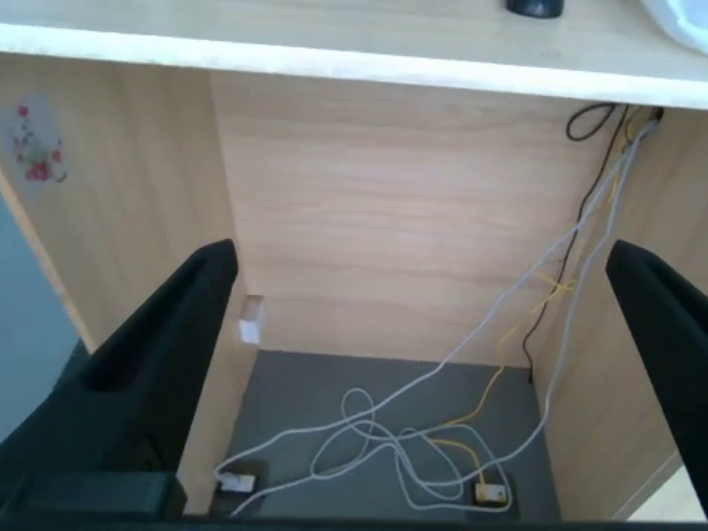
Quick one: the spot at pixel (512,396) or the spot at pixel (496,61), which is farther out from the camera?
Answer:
The spot at pixel (512,396).
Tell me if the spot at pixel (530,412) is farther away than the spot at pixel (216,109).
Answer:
Yes.
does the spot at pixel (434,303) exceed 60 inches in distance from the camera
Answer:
No.
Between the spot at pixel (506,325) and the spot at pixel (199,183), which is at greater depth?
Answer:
The spot at pixel (506,325).
